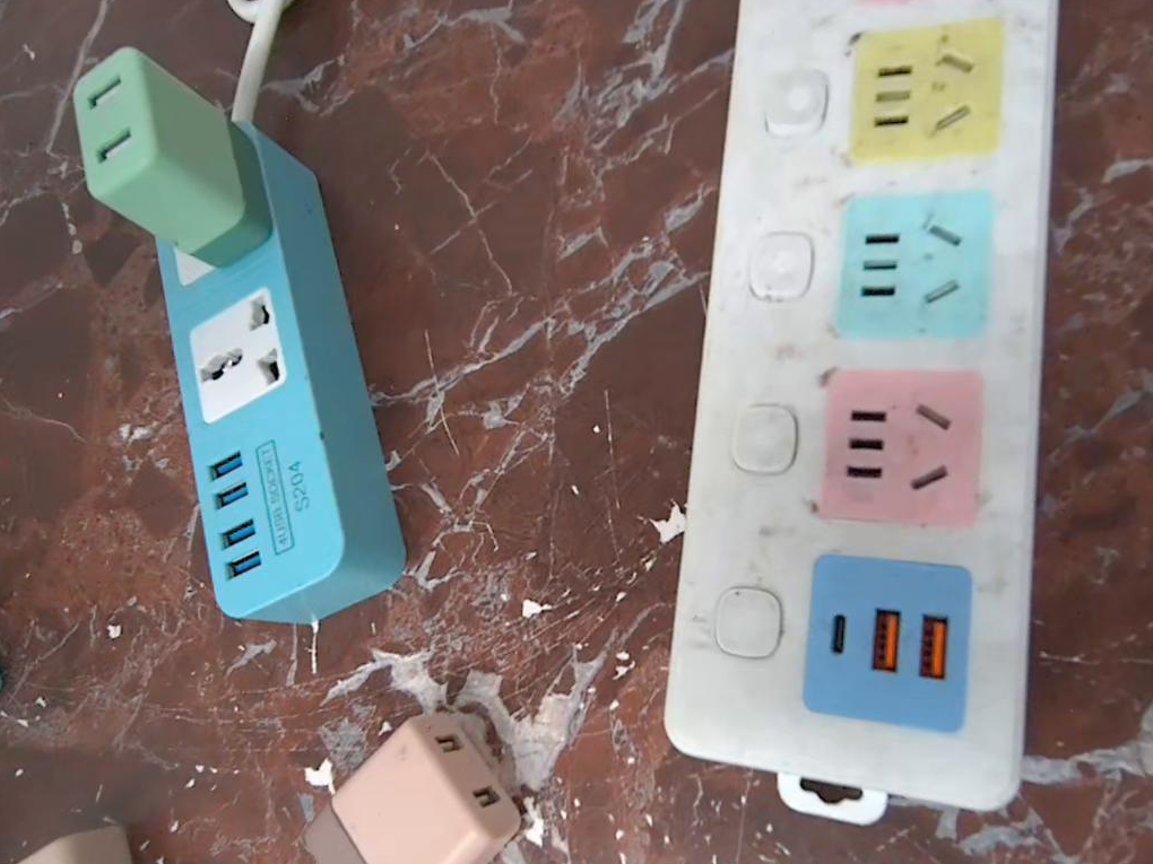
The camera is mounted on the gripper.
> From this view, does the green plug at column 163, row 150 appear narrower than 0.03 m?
no
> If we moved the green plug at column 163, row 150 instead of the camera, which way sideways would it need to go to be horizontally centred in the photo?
right
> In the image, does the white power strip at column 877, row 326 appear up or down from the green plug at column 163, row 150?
down
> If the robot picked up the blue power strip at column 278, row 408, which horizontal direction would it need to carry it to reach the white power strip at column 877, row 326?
right
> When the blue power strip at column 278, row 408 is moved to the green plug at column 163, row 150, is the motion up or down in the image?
up
